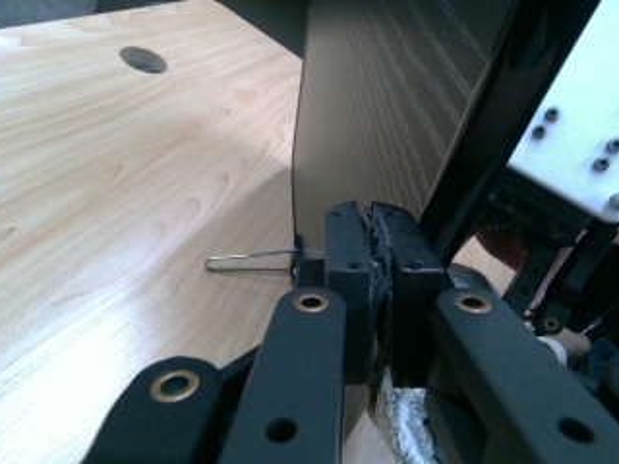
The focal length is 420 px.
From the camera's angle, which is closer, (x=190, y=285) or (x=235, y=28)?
(x=190, y=285)

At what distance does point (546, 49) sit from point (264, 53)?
59.2 cm

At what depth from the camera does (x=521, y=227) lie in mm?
187

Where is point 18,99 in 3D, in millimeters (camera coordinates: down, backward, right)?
(-108, -349, -238)

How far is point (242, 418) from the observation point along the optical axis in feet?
0.170

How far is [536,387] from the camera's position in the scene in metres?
0.054

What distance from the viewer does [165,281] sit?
0.296m

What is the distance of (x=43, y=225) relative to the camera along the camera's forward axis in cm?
28.4

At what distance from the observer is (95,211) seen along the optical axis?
30.9 cm

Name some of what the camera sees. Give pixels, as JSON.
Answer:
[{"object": "bent wire clip", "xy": [250, 260]}]

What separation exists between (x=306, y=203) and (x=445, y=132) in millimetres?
242

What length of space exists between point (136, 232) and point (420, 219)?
0.264m

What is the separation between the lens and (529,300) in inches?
7.29

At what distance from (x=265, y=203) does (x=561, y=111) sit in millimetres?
288

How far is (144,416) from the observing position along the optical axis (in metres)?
0.055

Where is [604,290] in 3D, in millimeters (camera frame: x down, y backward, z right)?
(75, -518, 375)

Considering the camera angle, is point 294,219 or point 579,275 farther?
point 294,219

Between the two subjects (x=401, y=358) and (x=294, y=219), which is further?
(x=294, y=219)
